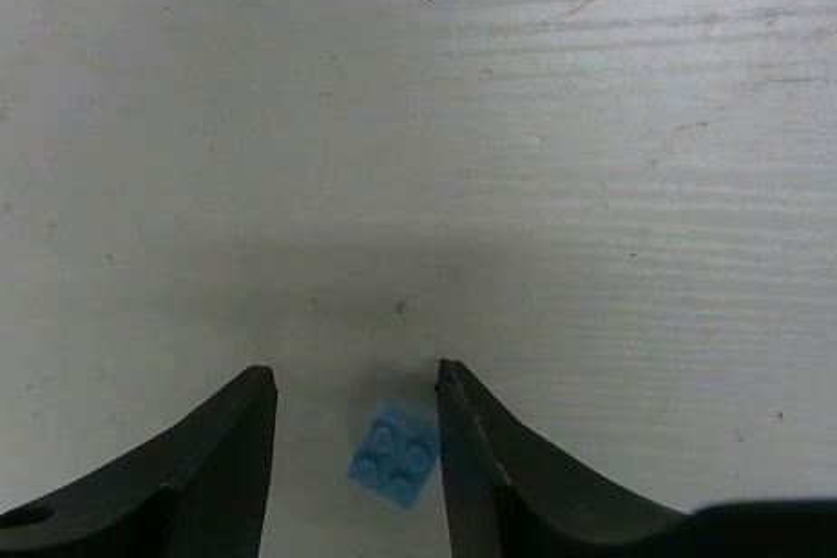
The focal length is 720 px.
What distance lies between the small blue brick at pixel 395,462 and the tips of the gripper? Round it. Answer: 2 centimeters
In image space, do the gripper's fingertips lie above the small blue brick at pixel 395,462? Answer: yes
